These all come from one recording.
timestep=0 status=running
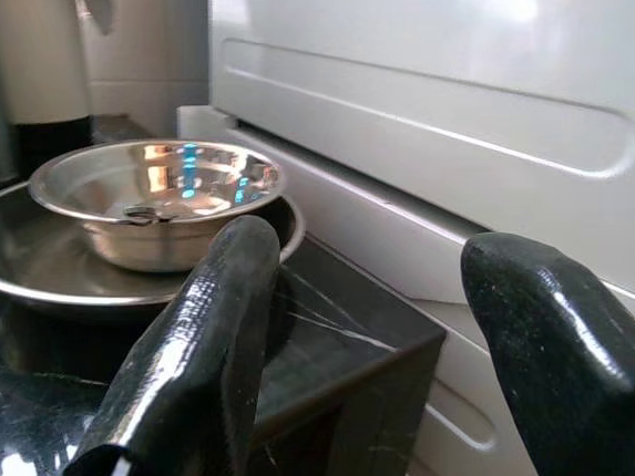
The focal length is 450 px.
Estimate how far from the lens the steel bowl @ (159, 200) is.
around 301 millimetres
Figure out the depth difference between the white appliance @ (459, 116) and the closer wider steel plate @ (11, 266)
around 41 millimetres
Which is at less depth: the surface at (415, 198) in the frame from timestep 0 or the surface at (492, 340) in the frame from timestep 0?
the surface at (492, 340) in the frame from timestep 0
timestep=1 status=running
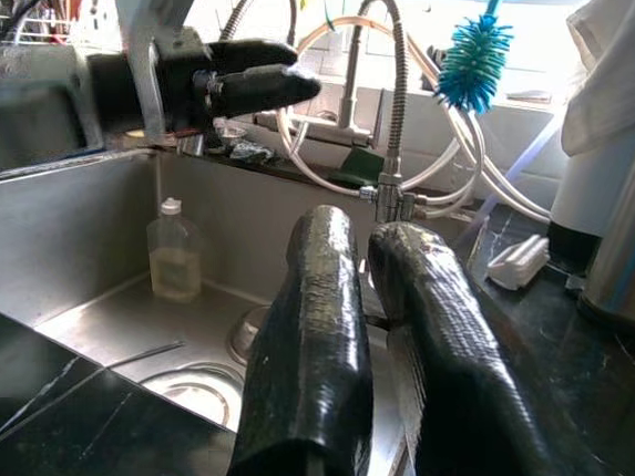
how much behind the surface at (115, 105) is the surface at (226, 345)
around 378 millimetres
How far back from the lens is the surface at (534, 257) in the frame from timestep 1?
around 384 millimetres
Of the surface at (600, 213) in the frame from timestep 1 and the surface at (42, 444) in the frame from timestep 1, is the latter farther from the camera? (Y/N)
N
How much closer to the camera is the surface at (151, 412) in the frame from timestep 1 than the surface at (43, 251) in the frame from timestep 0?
40 millimetres
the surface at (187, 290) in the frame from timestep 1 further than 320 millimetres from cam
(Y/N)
Y
